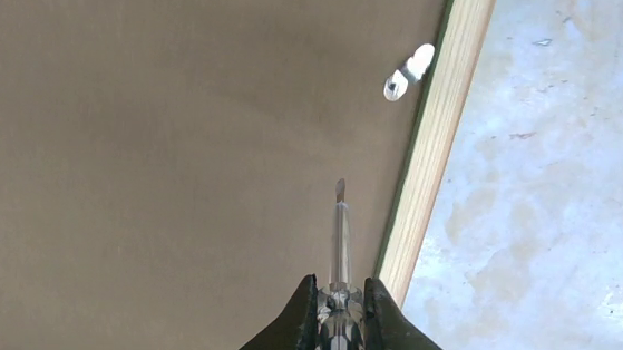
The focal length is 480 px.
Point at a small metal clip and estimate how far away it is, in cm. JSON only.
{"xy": [410, 73], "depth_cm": 19.3}
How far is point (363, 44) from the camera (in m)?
0.188
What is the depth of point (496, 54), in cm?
19.8
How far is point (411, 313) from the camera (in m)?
0.257
